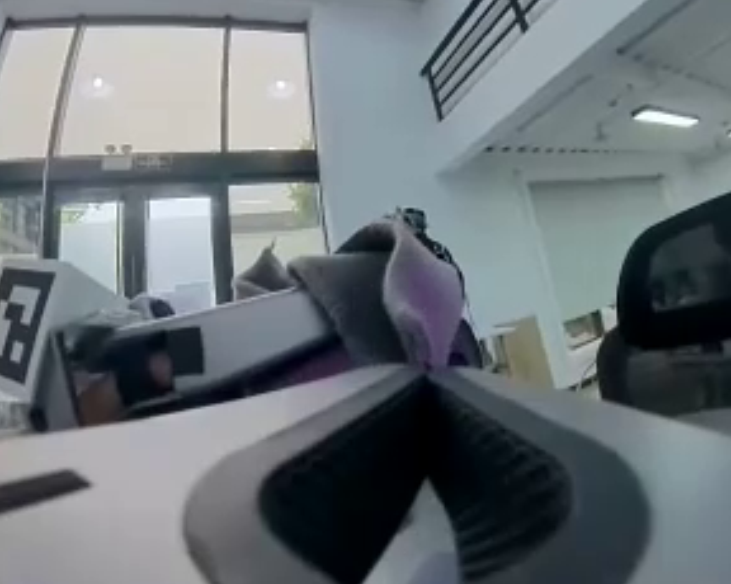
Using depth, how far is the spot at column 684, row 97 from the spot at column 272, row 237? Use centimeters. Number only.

388.3

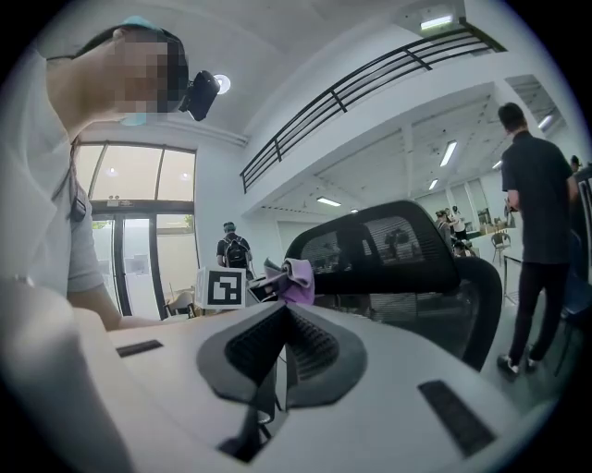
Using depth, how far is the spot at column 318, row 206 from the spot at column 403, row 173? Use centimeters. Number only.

252.5

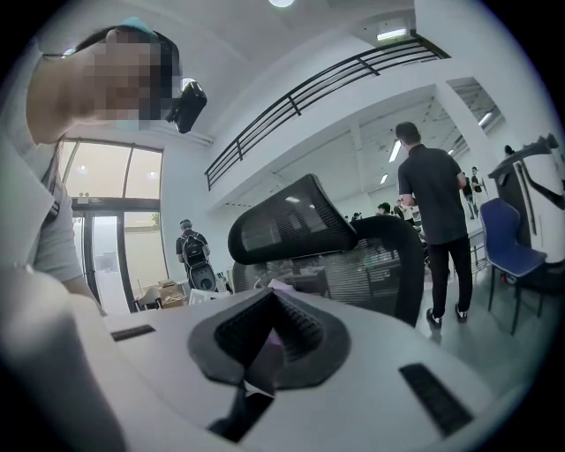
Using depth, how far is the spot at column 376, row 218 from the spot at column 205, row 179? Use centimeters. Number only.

382.1

